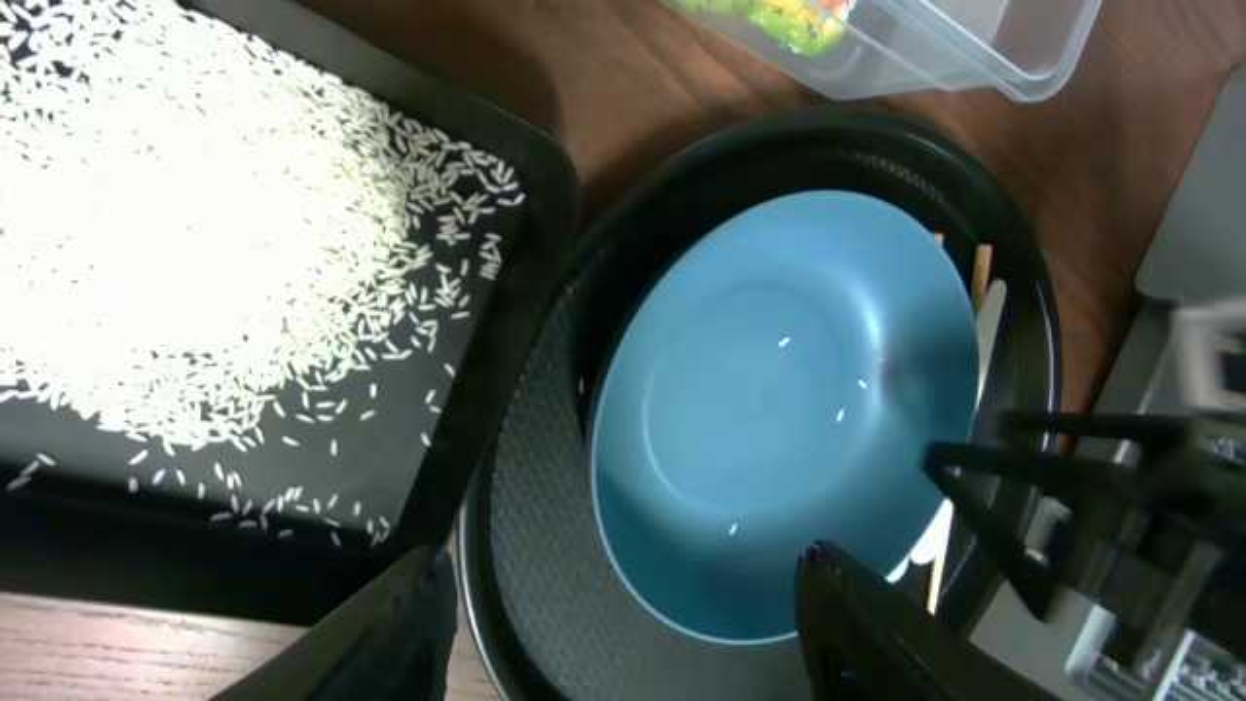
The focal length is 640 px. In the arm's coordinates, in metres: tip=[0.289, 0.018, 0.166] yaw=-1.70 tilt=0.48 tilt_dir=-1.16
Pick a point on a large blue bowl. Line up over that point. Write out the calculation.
Large blue bowl: at (793, 370)
Spot straight below the gripper: (446, 351)
Error right in the picture ~ 0.166 m
Error up in the picture ~ -0.023 m
Picture right, in the arm's axes = (cos(yaw), sin(yaw)) = (cos(-1.70), sin(-1.70)) = (-0.129, -0.992)
Picture up, in the arm's axes = (-sin(yaw), cos(yaw)) = (0.992, -0.129)
Move = error right * picture right + error up * picture up = 0.166 * (-0.129, -0.992) + (-0.023) * (0.992, -0.129) = (-0.044, -0.162) m
Goal = tip + move = (0.289, 0.018) + (-0.044, -0.162) = (0.245, -0.144) m
Length of the move = sqrt((-0.044)**2 + (-0.162)**2) = 0.168 m
Already lined up (within 0.02 m)? 0.168 >= 0.02, so no
